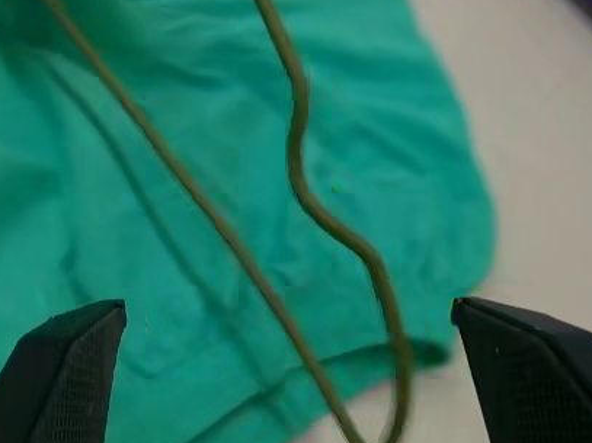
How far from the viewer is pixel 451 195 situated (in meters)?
0.31

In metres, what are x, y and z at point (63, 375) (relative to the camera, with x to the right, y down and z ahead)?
(-0.029, 0.020, 0.069)

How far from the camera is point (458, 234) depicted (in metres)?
0.29

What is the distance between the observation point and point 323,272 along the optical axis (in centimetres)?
24.8

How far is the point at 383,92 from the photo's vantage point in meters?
0.34

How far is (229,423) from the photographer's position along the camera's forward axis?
8.11 inches

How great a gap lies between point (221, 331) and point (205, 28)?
17.0 cm

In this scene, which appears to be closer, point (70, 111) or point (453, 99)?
point (70, 111)

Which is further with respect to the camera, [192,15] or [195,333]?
[192,15]

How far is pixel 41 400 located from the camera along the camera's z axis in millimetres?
63

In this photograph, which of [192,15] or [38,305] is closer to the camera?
[38,305]

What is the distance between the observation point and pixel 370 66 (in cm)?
35.2

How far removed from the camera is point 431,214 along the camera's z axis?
29.6 cm

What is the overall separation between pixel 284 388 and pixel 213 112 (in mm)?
135

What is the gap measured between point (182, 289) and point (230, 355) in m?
0.03

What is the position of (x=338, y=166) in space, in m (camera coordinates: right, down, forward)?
(0.021, -0.027, 0.293)

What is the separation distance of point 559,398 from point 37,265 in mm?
183

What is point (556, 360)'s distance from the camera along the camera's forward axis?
0.250 ft

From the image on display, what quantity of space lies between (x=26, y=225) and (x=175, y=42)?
12.7cm

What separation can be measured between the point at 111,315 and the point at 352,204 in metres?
0.20

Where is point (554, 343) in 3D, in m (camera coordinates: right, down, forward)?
(0.034, 0.016, 0.079)
